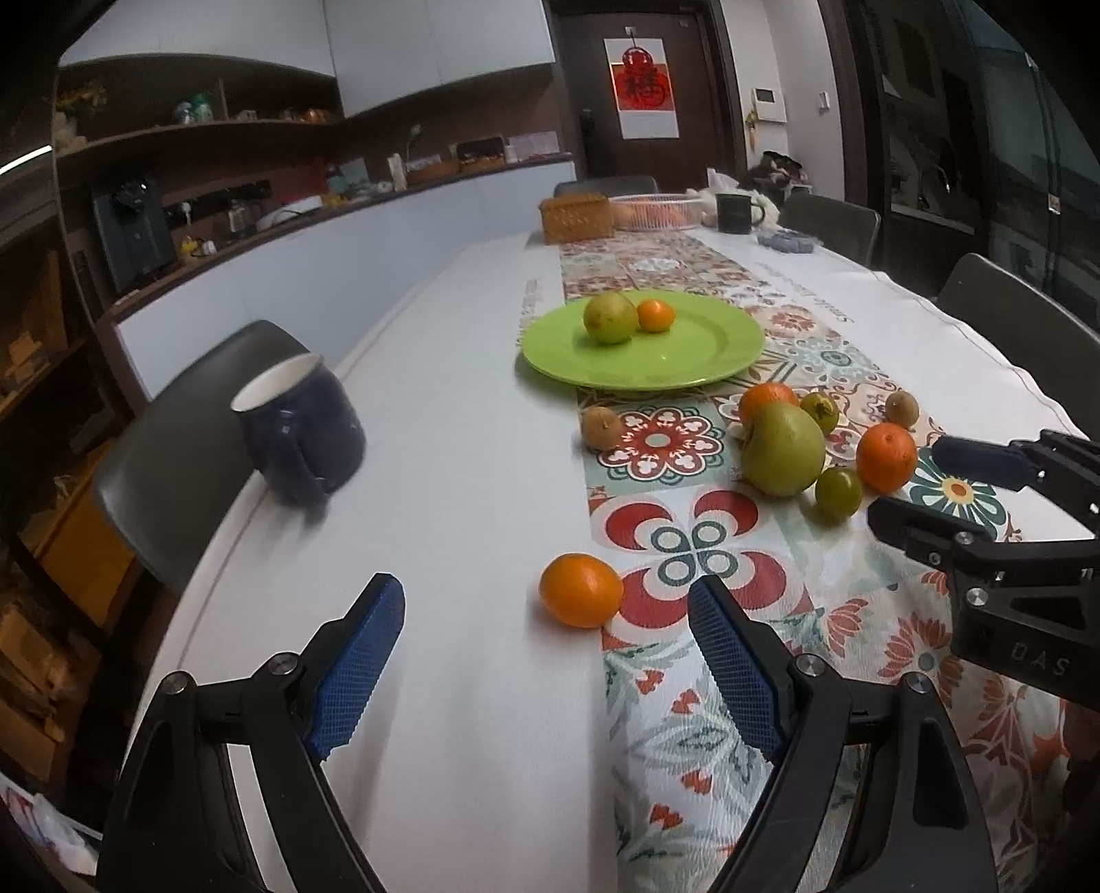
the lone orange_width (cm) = 4
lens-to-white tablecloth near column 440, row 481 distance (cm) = 27
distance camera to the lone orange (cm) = 16
